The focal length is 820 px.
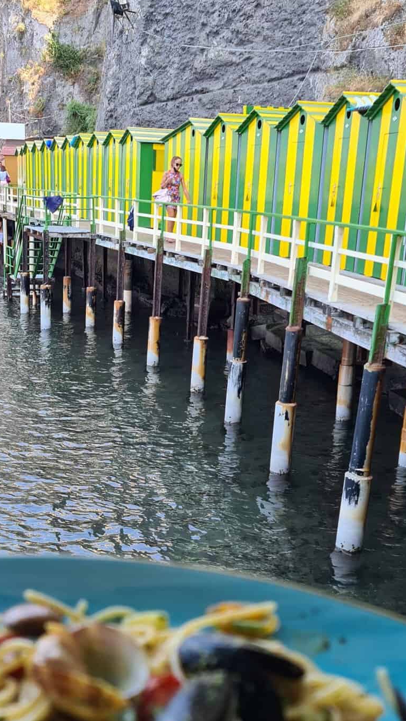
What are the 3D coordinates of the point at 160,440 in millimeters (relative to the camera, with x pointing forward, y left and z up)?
(16259, 851, -1602)

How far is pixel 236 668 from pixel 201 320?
1656cm

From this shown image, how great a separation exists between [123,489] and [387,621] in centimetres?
1119

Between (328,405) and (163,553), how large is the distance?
8043 mm

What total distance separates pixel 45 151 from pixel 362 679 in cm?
4081

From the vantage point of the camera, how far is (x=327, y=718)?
2.16 meters

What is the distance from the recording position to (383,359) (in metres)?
10.8

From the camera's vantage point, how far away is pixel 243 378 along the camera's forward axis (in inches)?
650

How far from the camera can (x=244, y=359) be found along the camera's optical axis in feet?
54.1

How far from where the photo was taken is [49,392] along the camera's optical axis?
19.7 metres

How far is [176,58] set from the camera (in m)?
42.0

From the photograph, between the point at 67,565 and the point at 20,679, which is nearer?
the point at 20,679

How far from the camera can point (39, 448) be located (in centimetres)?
1554

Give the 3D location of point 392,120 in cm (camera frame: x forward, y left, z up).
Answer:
(1576, -347, 436)

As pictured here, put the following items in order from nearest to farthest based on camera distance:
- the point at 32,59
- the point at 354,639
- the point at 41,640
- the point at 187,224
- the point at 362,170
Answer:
the point at 41,640 → the point at 354,639 → the point at 362,170 → the point at 187,224 → the point at 32,59

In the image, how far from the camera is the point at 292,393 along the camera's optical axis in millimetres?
13706

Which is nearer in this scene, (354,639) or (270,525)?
(354,639)

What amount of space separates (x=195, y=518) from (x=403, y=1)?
25.7 m

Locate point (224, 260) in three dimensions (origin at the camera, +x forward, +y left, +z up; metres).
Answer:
(19.90, -0.50, 2.35)

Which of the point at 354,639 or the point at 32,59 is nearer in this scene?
the point at 354,639

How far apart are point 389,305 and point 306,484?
13.6ft

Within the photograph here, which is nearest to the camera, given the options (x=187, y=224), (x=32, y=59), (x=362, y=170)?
(x=362, y=170)

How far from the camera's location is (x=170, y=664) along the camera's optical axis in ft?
7.26
